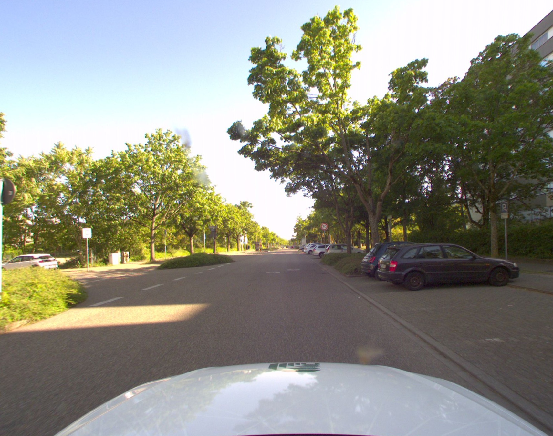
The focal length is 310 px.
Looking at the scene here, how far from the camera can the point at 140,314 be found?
23.2 feet

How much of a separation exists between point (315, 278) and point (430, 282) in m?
5.59

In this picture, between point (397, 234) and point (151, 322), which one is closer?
point (151, 322)

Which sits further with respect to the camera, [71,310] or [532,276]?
[532,276]

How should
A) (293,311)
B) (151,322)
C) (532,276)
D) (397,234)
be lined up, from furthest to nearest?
(397,234) → (532,276) → (293,311) → (151,322)

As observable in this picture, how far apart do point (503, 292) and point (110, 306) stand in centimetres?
1049

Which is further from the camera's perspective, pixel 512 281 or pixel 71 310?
pixel 512 281

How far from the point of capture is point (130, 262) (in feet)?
95.5

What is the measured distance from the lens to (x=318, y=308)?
23.8 feet

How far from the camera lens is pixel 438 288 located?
9.10 m

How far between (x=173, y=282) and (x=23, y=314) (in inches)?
282

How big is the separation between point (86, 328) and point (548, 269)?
52.0 feet

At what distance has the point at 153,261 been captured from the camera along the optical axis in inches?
1107

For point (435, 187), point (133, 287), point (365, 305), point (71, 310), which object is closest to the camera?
point (365, 305)

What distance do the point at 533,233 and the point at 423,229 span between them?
595 inches

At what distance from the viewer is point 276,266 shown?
889 inches

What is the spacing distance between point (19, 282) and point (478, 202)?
88.0ft

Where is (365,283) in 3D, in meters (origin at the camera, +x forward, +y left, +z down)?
(11.30, -3.33, 2.41)

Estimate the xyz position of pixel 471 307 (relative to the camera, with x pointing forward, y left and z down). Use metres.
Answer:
(6.44, -4.22, 1.91)

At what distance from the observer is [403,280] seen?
9.44 m

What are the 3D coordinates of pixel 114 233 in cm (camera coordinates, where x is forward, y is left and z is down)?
(2736, 1375, 135)

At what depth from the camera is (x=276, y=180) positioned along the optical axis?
1804 cm

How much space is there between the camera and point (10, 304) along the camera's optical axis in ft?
22.3
